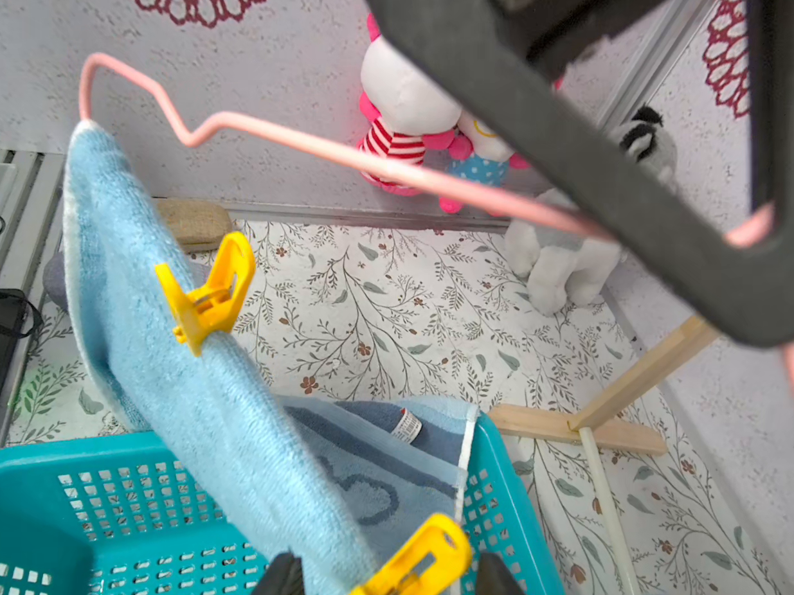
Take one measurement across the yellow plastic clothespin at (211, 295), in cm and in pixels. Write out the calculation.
Physical size ≈ 2.6 cm
Endpoints: (171, 313), (252, 278)
Size in pixels = √((252 - 171)² + (313 - 278)²) = 88 px
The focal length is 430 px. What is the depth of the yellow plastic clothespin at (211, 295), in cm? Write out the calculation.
Depth = focal length × physical size / size in pixels = 430 × 2.6 / 88 = 12.7 cm
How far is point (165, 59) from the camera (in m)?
0.490
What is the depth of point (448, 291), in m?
0.580
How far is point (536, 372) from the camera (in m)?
0.536
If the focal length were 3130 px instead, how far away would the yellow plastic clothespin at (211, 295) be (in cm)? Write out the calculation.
Depth = focal length × physical size / size in pixels = 3130 × 2.6 / 88 = 92.5 cm
